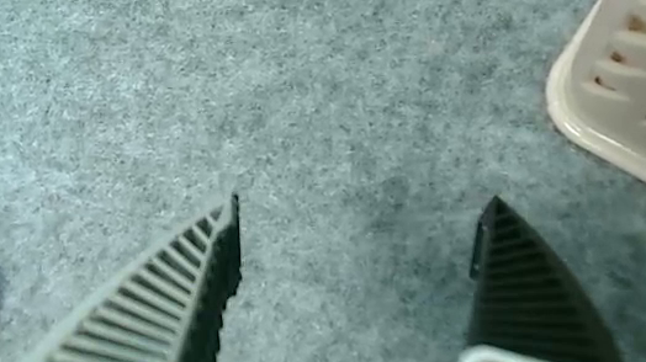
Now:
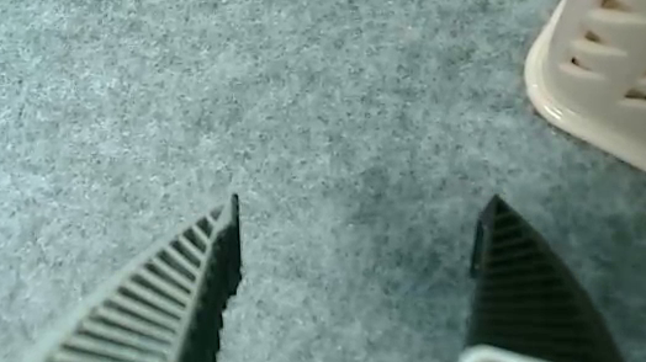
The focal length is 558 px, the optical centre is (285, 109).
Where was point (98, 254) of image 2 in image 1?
[119, 251]
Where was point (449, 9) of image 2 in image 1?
[472, 25]
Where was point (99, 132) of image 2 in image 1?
[124, 132]
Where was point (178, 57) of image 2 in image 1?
[203, 62]
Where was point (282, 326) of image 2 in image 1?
[299, 330]
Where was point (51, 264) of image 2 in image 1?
[72, 259]
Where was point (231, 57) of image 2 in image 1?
[256, 64]
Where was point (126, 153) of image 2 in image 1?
[150, 154]
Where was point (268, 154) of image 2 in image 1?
[289, 160]
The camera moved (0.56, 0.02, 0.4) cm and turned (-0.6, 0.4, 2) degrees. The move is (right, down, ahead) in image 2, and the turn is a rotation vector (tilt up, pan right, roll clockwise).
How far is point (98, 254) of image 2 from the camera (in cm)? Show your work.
Same point in image 1: (119, 251)
Lens distortion: small
With the camera's turn undone = (119, 251) rotated by (0.6, -0.4, -2) degrees = (120, 251)
Disparity in x = 120 - 98 = 22 px
Pixels from centre = 120 - 285 = -165 px
Depth = (focal length · move right - pixels from centre · move ahead) / disparity = (558 · 0.56 - (-165) · 0.4) / 22 = (312.48 - (-66)) / 22 = 378.48 / 22 = 17.2 cm
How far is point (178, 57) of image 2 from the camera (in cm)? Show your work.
Same point in image 1: (203, 62)
Lens distortion: small
With the camera's turn undone = (203, 62) rotated by (0.6, -0.4, -2) degrees = (197, 59)
Disparity in x = 197 - 178 = 19 px
Pixels from centre = 197 - 285 = -88 px
Depth = (focal length · move right - pixels from centre · move ahead) / disparity = (558 · 0.56 - (-88) · 0.4) / 19 = (312.48 - (-35.2)) / 19 = 347.68 / 19 = 18.3 cm
